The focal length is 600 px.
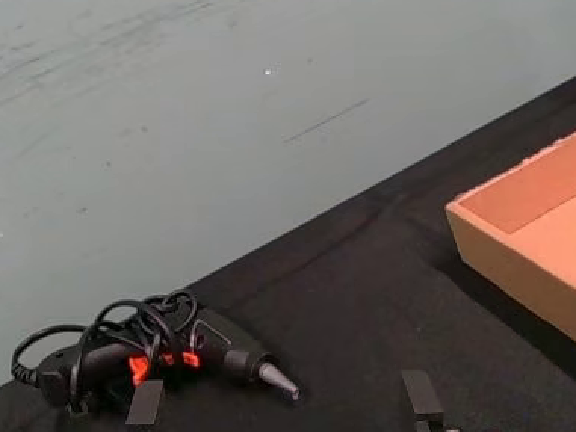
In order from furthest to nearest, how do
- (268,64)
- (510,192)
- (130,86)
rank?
(268,64), (130,86), (510,192)

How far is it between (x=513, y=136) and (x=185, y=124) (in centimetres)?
36.8

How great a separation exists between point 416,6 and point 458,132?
0.186 metres

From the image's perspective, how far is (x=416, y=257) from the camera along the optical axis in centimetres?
37.6

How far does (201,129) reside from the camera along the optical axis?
0.686 m

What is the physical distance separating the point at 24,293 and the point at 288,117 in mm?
374

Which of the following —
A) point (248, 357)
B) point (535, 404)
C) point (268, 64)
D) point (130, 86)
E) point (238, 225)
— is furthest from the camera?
point (238, 225)

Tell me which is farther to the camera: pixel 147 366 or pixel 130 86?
pixel 130 86

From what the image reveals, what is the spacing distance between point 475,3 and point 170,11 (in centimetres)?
38.9

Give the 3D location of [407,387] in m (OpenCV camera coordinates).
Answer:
(0.033, 0.047, 0.170)

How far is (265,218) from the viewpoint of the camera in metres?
0.761

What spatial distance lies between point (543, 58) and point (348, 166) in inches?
12.38

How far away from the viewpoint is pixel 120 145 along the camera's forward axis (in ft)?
2.168

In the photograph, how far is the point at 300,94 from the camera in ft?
2.335

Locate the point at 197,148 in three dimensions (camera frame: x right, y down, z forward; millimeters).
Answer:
(-107, -79, 693)

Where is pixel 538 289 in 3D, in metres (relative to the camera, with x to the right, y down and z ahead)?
(0.117, 0.034, 0.288)

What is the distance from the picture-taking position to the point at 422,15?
72.7 cm

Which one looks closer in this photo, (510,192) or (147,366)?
(147,366)

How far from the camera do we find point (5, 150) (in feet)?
2.036

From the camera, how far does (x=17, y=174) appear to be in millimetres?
635

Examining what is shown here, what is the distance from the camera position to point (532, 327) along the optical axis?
0.987ft

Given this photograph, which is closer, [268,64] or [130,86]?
[130,86]

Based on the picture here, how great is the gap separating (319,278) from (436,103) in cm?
46.7
